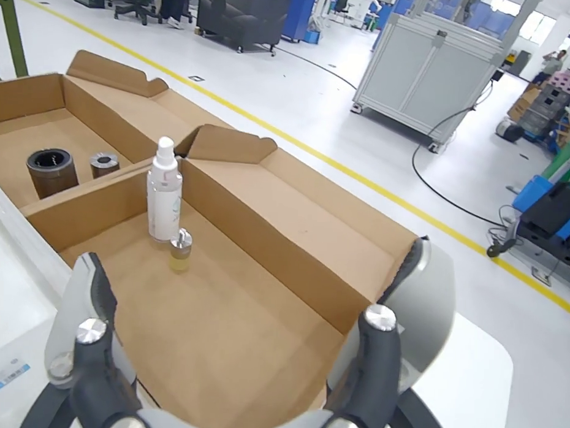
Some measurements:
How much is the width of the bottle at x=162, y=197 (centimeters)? approximately 4.0 cm
